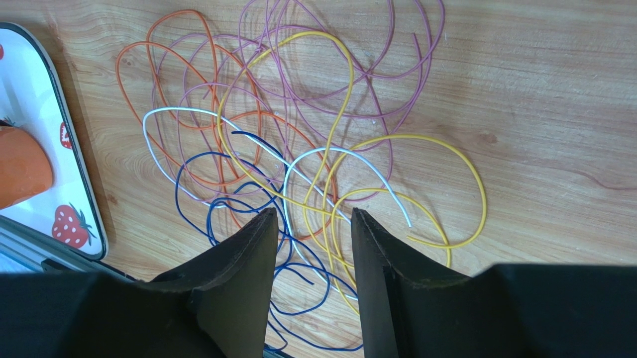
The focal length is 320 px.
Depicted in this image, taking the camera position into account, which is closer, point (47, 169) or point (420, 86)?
point (420, 86)

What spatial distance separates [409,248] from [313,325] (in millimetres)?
233

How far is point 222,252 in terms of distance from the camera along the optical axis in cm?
9.1

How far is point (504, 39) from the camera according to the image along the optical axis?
0.15m

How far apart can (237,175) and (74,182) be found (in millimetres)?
243

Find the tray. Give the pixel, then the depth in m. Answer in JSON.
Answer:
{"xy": [34, 89], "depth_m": 0.330}

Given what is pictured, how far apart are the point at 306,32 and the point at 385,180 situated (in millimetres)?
99

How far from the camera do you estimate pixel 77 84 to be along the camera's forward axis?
30.5 cm

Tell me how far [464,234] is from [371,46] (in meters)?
0.13

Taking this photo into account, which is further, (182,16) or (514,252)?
(182,16)

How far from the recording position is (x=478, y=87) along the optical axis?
0.17 m

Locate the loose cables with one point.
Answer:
[299, 156]

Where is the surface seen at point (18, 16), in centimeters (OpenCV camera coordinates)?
(-28.0, -15.3, 30.2)

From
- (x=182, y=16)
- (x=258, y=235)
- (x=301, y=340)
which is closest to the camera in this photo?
(x=258, y=235)

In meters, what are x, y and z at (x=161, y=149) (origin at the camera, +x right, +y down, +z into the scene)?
(-0.136, -0.025, 0.285)

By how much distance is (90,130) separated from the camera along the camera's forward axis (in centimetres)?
32.4

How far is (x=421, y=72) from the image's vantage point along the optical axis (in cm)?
17.4

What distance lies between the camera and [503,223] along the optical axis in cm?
18.7

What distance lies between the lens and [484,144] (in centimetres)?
17.5
